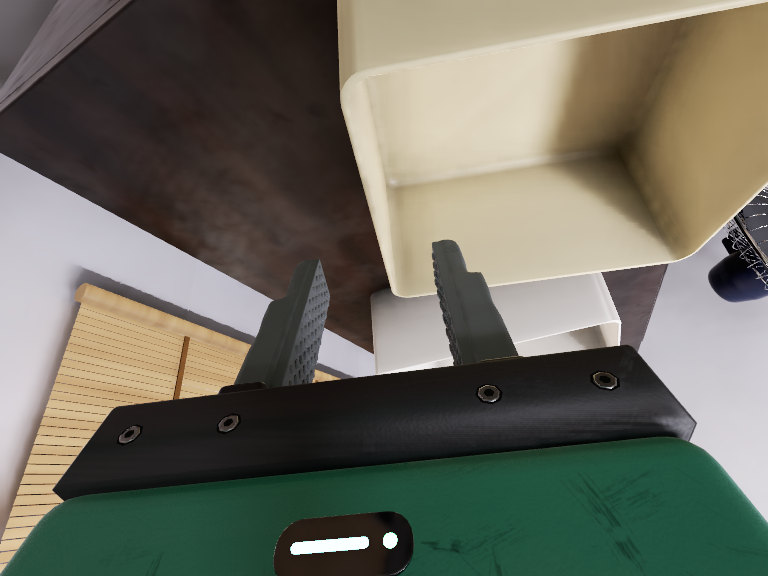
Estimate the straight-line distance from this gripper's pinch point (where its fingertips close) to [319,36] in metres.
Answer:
0.150

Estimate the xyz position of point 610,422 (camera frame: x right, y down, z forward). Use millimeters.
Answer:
(37, 22, 62)

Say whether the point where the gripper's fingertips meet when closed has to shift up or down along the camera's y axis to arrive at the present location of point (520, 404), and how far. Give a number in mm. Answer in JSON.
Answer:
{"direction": "down", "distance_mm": 28}

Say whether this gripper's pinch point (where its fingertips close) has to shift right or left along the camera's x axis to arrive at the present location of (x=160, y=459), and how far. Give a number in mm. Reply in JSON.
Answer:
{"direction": "left", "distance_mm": 39}

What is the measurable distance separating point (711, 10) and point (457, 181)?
0.201 meters

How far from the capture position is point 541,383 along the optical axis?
70mm

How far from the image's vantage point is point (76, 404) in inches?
16.68

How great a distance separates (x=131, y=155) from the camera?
10.99 inches

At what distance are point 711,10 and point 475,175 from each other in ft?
0.650

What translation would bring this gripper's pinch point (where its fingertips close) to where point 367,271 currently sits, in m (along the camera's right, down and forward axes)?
(-0.017, -0.012, 0.285)

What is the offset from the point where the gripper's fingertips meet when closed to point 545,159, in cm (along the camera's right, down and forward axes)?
(13.3, -9.6, 14.3)

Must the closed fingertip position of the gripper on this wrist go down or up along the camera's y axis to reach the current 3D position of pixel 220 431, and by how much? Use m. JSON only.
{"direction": "down", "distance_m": 0.035}

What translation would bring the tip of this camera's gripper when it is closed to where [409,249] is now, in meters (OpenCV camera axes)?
(0.022, -0.022, 0.124)

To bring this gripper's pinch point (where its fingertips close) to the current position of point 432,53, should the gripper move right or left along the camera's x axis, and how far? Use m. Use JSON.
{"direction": "right", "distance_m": 0.018}

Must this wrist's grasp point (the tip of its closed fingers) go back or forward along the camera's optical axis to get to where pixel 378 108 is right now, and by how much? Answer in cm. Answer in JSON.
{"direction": "forward", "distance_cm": 9.2}

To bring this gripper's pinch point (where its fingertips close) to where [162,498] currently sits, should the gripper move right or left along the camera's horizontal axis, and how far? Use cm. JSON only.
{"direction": "left", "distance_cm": 3.4}

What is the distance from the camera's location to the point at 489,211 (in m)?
0.294

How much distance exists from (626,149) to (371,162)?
0.225 metres

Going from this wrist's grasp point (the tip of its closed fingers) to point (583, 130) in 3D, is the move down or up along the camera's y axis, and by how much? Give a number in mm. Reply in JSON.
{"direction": "up", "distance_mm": 111}

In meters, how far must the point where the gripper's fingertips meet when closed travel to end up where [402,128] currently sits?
0.153
